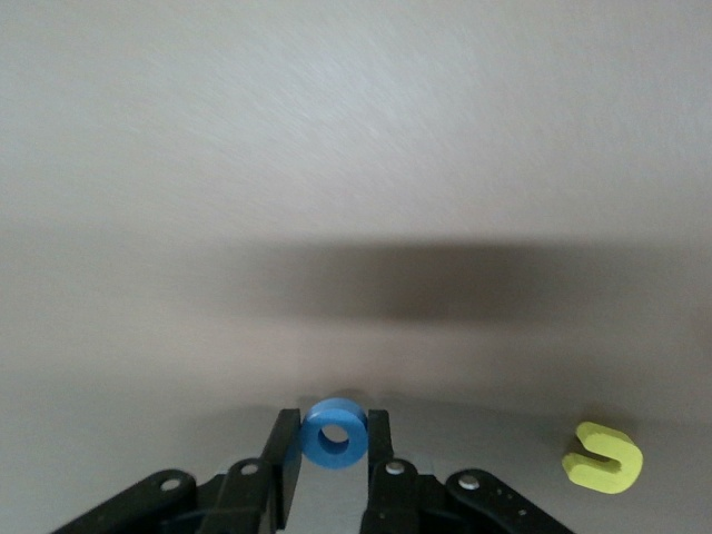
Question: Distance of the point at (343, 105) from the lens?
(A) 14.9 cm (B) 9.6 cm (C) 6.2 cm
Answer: (A)

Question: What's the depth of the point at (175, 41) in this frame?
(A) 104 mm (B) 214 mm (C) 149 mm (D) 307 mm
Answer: (C)

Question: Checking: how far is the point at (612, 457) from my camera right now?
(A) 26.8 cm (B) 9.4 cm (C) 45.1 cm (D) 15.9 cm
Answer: (D)

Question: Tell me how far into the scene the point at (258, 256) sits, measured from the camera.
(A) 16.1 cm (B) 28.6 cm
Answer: (A)

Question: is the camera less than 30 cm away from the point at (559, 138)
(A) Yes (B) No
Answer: (A)

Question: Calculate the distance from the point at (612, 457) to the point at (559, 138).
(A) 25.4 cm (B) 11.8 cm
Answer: (B)

